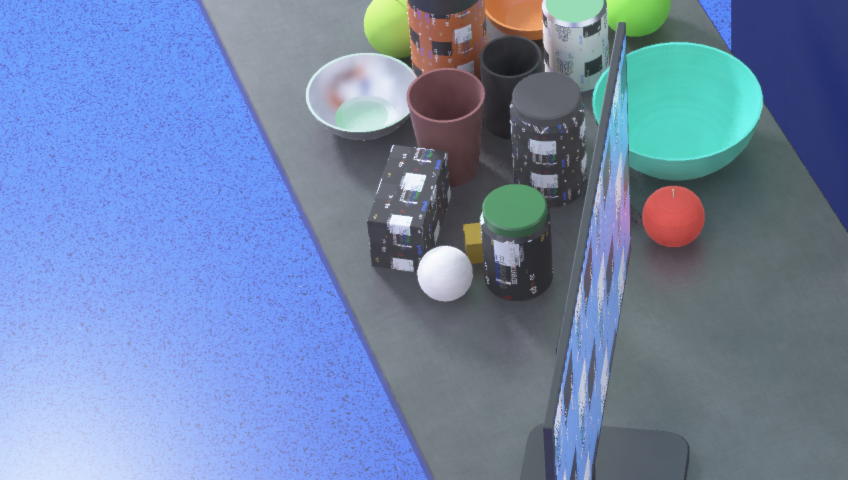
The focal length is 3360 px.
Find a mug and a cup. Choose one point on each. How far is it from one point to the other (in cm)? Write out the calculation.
Mug: at (504, 76), depth ~ 375.8 cm
Cup: at (449, 118), depth ~ 379.0 cm
Gap across the image ~ 7.7 cm
Depth gap = 379.0 - 375.8 = 3.2 cm
Straight-line distance = sqrt(gap across the image**2 + depth gap**2) = sqrt(7.7**2 + 3.2**2) = 8.3 cm
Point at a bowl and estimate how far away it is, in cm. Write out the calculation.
Position in the image: (361, 95)
Edge pixels: (308, 86), (407, 104)
Size in pixels = sqrt((407 - 308)**2 + (104 - 86)**2) = 101 px
True size ~ 11.6 cm
Depth = focal length * true size / size in pixels = 3360 * 11.6 / 101 = 385.9 cm
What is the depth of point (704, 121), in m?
3.82
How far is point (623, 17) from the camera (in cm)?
388.6
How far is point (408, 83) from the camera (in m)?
3.86
